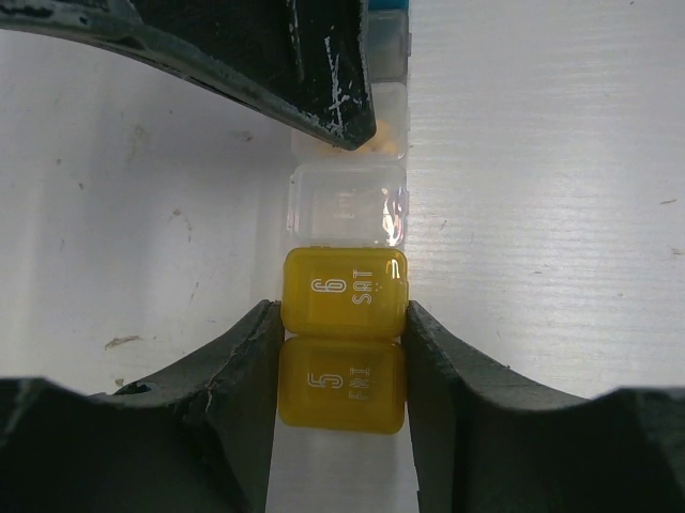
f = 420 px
The z-distance from the camera to point (528, 47) is 6.3 inches.
distance from point (477, 113) to point (392, 228) is roughly 2.4 inches
Relative to the camera, point (477, 113) sits at a depth of 6.3 inches.
The distance between the lens and point (232, 440) is 3.2 inches.
From the viewpoint of this photo, point (529, 68) is 6.2 inches away.
The range from the camera to point (392, 228) is 5.5 inches.
